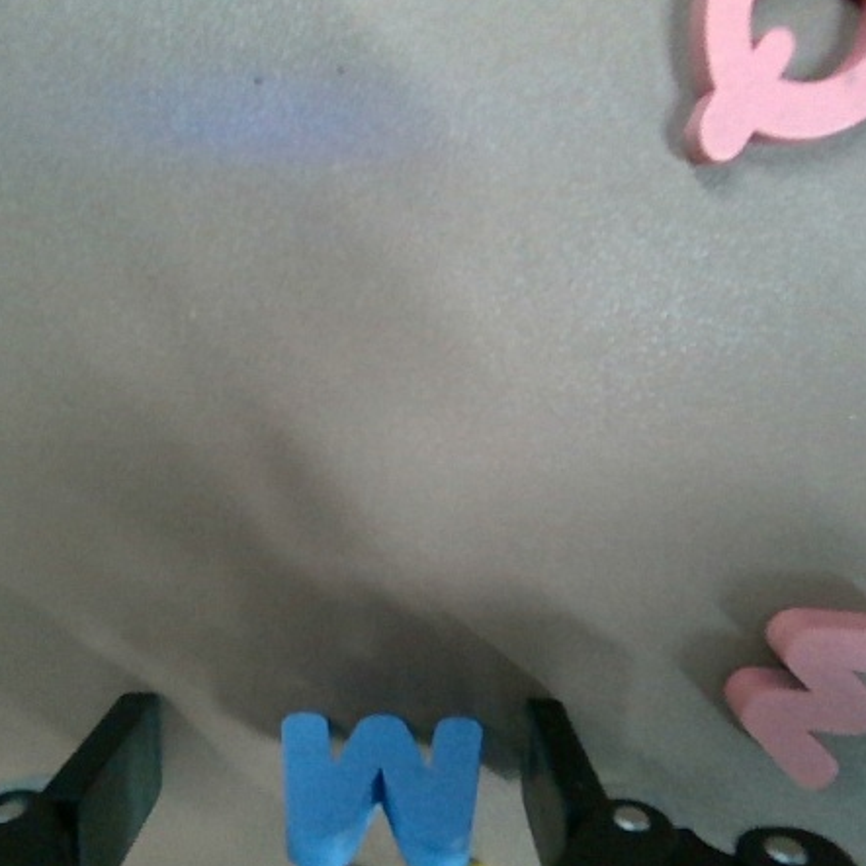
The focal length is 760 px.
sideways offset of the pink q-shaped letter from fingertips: 63mm to the right
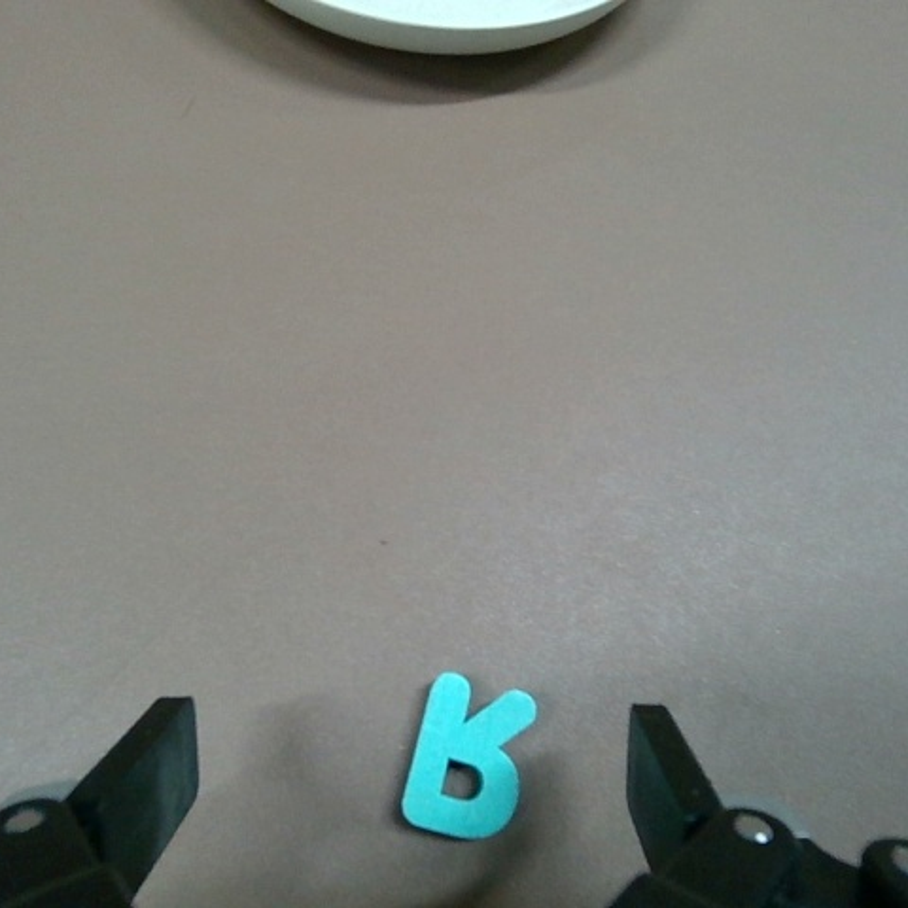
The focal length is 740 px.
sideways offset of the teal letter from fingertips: 14mm to the right
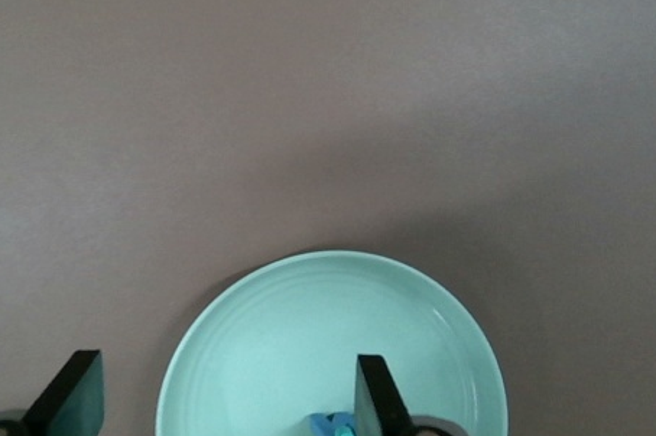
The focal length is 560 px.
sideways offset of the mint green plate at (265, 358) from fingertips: 10mm to the right
